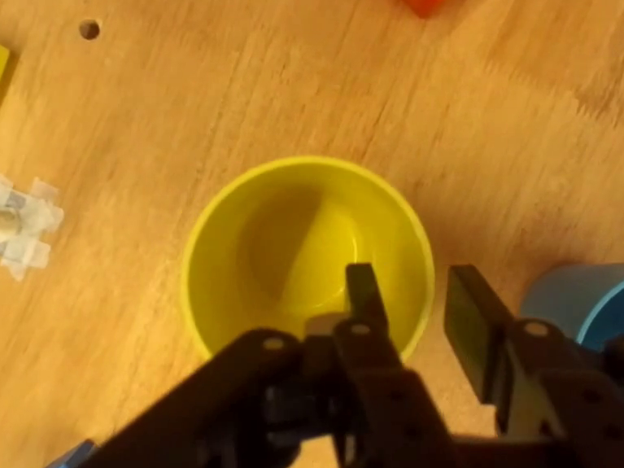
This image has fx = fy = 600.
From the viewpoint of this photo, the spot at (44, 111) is 28 centimetres away.
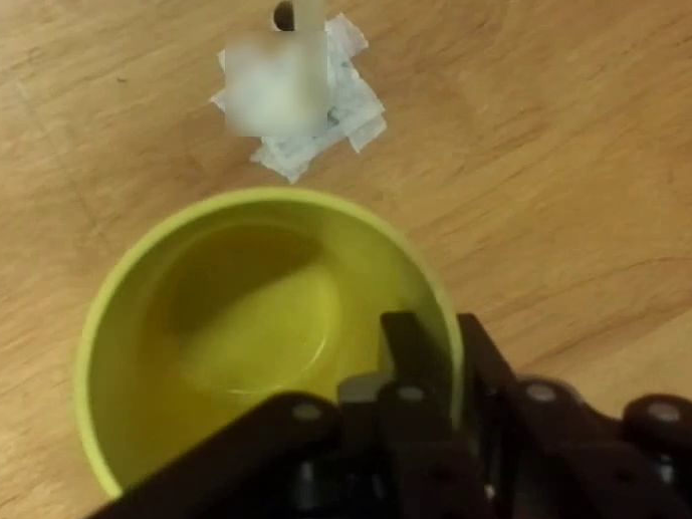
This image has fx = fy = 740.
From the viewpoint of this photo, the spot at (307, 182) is 23 centimetres away.
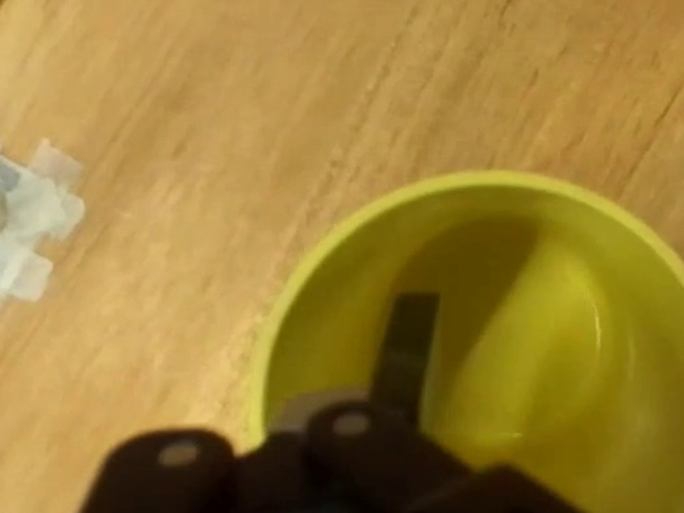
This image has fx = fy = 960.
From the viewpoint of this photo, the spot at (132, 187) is 27 centimetres away.
